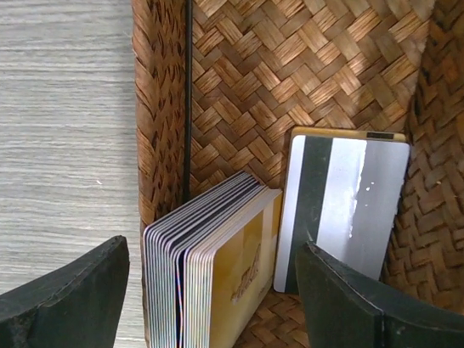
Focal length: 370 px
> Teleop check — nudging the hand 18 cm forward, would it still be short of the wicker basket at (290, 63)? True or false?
False
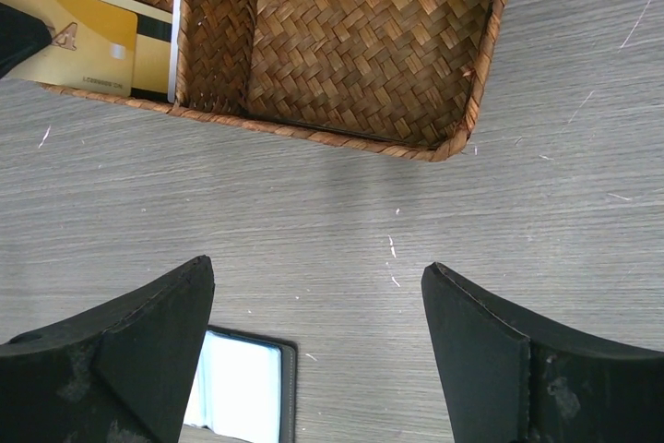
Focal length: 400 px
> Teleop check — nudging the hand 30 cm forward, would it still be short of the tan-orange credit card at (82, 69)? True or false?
False
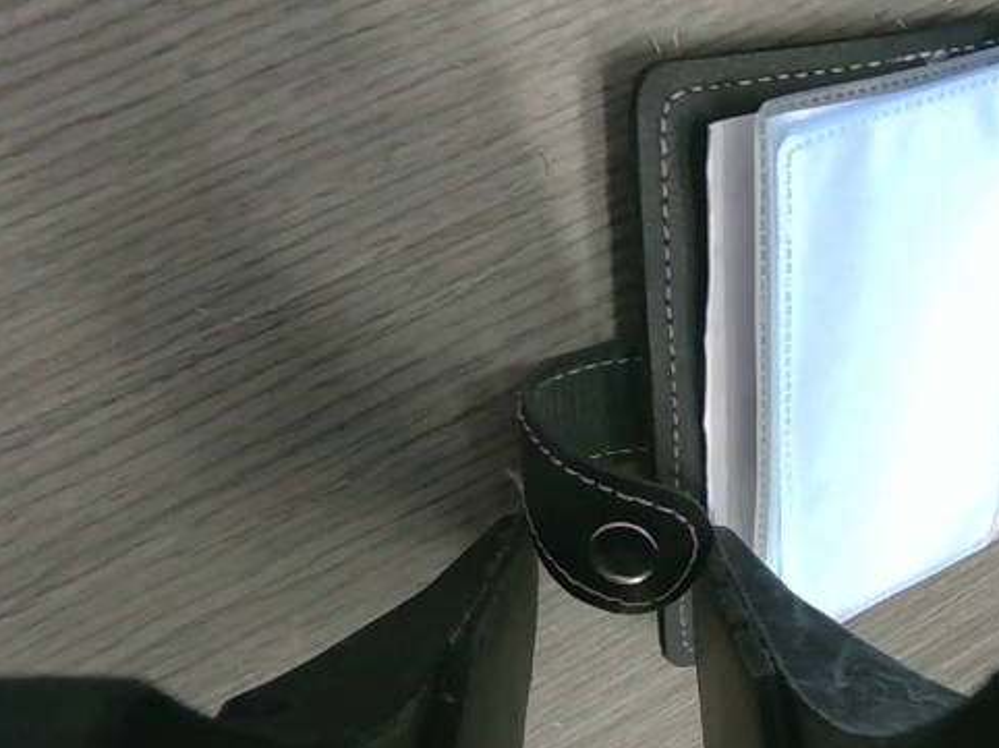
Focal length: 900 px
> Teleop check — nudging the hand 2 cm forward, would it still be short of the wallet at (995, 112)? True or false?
True
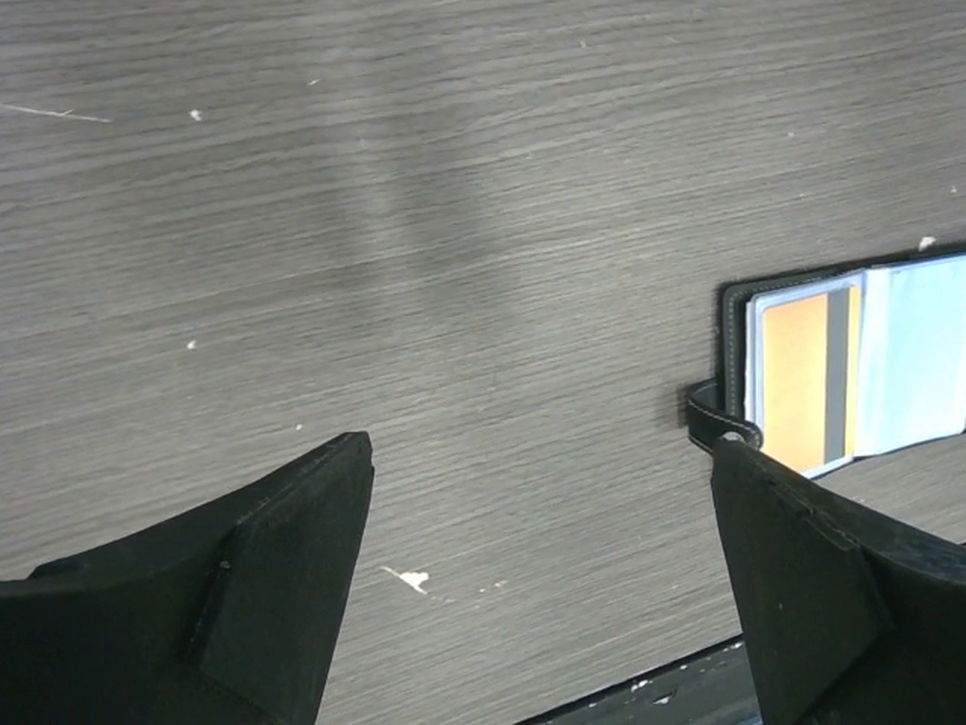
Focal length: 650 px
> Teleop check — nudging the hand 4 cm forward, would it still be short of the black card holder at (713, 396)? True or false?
True
